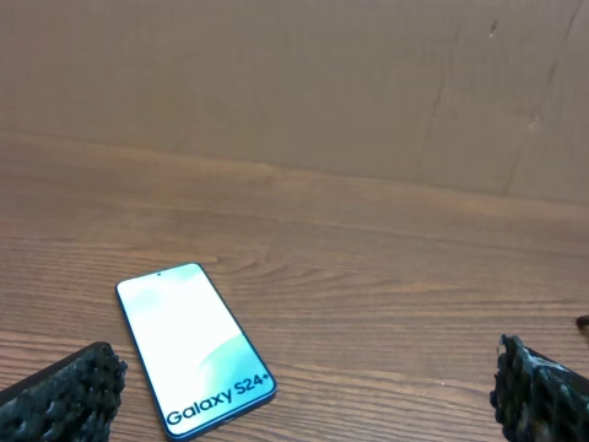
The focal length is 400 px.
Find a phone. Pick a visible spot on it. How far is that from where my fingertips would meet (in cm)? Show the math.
Where the fingertips would meet: pixel (308, 363), depth ≈ 9.5 cm
Phone: pixel (211, 382), depth ≈ 26.7 cm
Forward = object depth − fingertip depth = 26.7 − 9.5 = 17.2 cm
Right of the fingertips ≈ -6.7 cm
Down from the fingertips ≈ 7.4 cm
Distance = √(forward² + right² + down²) = √(17.2² + (-6.7)² + 7.4²) = 19.9 cm
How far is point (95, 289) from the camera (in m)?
0.342
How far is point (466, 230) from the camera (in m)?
0.516
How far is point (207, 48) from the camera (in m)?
0.546
